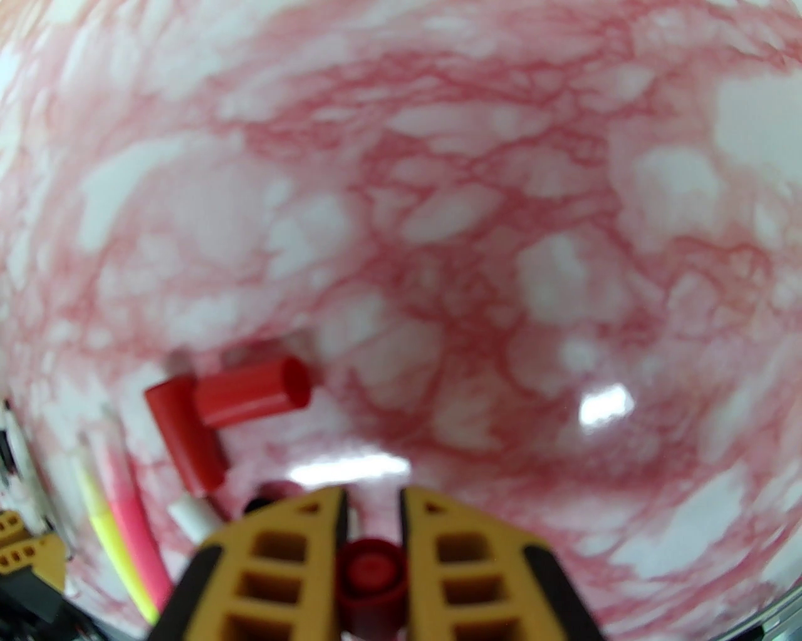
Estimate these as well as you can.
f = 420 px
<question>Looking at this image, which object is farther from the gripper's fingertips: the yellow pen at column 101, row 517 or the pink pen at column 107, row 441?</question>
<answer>yellow pen</answer>
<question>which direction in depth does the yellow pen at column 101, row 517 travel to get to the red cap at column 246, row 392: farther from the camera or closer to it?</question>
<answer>closer</answer>
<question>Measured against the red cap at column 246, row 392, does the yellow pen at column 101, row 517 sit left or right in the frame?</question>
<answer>left</answer>
